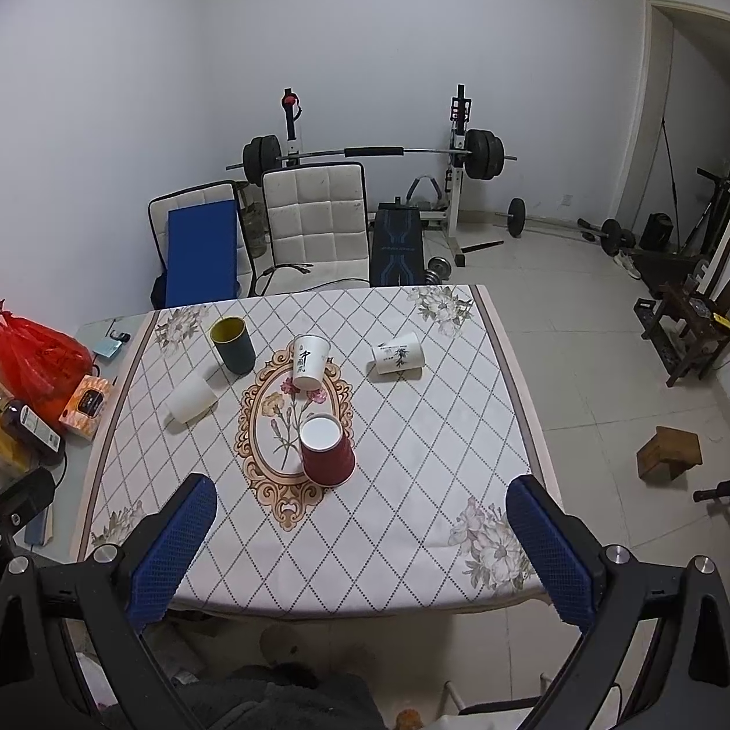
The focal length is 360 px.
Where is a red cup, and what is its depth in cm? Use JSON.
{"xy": [328, 456], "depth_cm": 51.8}
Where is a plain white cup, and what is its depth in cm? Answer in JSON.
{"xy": [192, 396], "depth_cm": 67.0}
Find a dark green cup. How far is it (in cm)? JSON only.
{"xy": [231, 338], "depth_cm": 70.0}
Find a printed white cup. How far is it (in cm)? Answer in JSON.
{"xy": [312, 349], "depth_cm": 73.7}
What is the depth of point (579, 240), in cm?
250.0
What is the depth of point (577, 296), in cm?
202.9
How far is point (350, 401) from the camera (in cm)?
69.4
